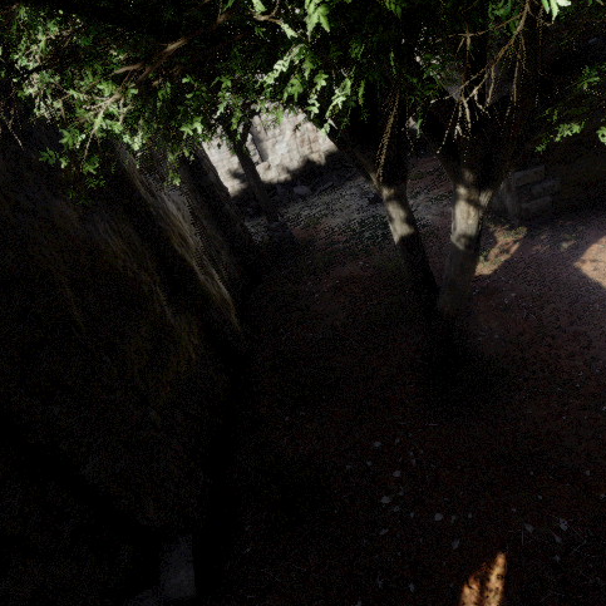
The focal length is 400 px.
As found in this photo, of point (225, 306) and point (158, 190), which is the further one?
point (225, 306)

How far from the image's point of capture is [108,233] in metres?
6.72

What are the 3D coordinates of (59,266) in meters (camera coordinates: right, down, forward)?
(-3.08, -0.48, 5.44)

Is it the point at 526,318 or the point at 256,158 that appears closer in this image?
the point at 526,318

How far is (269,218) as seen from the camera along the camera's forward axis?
14.1 metres

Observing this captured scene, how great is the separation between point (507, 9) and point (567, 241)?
9.26m

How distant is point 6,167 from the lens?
5118mm

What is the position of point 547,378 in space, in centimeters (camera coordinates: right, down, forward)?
(400, 121, 624)

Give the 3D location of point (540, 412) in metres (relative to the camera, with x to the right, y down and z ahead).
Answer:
(3.64, 1.66, 5.87)

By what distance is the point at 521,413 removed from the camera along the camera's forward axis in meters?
5.99

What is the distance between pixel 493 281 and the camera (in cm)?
875

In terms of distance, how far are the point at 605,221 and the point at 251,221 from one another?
1459cm

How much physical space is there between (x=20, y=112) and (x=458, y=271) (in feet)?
20.6

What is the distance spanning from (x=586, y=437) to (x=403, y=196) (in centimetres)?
423

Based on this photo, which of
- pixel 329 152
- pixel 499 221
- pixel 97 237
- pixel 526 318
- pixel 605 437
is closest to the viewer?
pixel 605 437

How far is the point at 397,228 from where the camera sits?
19.0 ft

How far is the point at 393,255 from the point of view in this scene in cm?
1122

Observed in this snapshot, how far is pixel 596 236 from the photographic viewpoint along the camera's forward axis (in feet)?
28.3

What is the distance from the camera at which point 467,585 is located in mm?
4588

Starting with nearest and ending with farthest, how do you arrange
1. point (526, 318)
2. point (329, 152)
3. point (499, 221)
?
point (526, 318)
point (499, 221)
point (329, 152)

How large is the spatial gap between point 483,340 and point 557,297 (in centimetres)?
181

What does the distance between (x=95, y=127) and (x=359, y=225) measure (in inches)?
498

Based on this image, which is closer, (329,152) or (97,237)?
(97,237)
